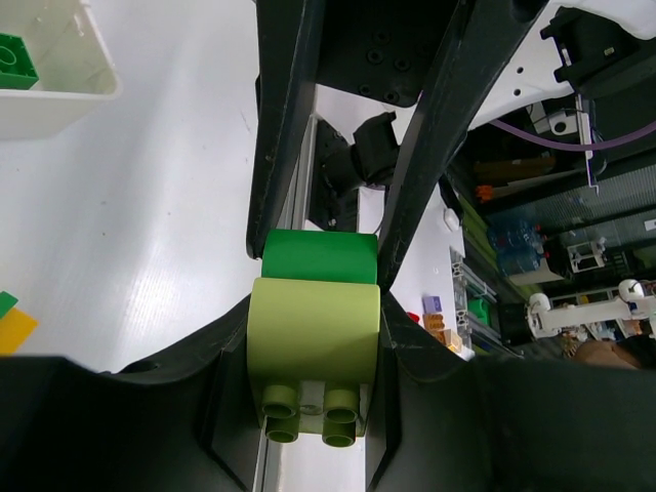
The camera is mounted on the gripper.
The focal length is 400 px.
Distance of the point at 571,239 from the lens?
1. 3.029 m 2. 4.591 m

2.

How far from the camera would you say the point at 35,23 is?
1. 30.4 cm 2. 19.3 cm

1.

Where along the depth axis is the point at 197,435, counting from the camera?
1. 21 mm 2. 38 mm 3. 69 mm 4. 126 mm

3.

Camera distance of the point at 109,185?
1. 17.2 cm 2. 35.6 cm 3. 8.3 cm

2.

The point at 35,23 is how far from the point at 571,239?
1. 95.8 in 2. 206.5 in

2.

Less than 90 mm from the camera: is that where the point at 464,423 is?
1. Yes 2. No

1.

